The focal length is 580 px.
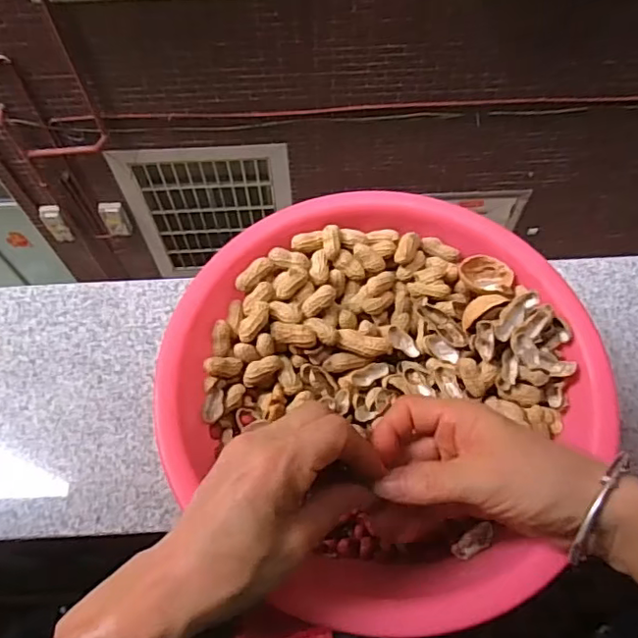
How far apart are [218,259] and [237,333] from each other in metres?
0.05

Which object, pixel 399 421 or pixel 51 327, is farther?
pixel 51 327

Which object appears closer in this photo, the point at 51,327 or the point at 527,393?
the point at 527,393

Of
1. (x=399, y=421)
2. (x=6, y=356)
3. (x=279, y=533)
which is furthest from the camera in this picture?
(x=6, y=356)

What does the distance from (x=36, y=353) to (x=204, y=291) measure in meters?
0.17

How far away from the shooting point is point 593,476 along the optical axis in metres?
0.27

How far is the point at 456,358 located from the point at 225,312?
158 mm

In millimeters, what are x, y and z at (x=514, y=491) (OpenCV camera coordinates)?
(92, 81, 272)

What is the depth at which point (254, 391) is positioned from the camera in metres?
0.39

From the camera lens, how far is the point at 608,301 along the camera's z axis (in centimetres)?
46.0

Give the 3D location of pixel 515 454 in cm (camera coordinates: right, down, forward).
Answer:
(9.5, 6.6, 28.1)

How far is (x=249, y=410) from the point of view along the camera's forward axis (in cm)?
37.7

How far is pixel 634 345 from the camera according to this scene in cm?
44.4

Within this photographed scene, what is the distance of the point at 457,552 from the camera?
34.4cm

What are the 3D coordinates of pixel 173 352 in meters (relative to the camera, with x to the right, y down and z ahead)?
(-0.090, 0.021, 0.355)

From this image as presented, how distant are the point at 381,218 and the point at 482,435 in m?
0.18

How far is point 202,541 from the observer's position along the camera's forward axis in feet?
0.83

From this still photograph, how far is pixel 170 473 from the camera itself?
0.33 metres

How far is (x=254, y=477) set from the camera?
25.6 centimetres

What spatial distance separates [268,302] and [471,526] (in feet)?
0.62

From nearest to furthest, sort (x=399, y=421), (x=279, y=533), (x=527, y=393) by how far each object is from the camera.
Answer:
(x=279, y=533) < (x=399, y=421) < (x=527, y=393)

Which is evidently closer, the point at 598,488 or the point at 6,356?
the point at 598,488

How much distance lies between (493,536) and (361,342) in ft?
0.47
